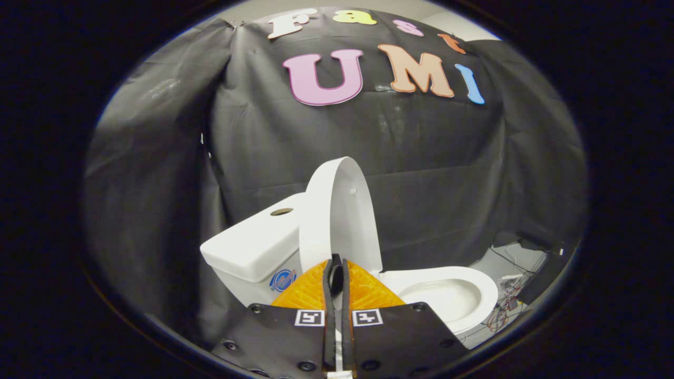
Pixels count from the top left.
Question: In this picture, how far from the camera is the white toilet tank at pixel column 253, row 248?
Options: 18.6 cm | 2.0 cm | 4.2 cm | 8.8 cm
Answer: 18.6 cm

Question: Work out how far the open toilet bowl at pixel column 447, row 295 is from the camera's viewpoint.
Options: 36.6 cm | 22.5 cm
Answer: 36.6 cm

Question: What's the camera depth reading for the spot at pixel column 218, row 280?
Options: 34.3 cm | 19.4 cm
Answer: 34.3 cm

